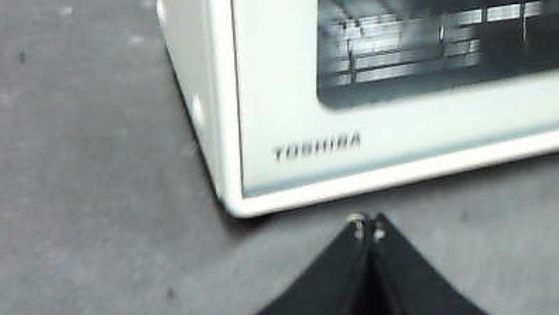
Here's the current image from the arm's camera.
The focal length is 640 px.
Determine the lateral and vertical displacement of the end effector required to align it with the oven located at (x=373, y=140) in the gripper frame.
Shift 0.1 centimeters right and 4.6 centimeters down.
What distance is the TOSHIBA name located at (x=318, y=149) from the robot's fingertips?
My estimate: 15.9 centimeters.
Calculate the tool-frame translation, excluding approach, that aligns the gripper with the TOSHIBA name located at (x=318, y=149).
Move 2.3 centimeters left and 4.5 centimeters down.
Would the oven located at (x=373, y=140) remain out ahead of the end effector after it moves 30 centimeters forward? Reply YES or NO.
NO.
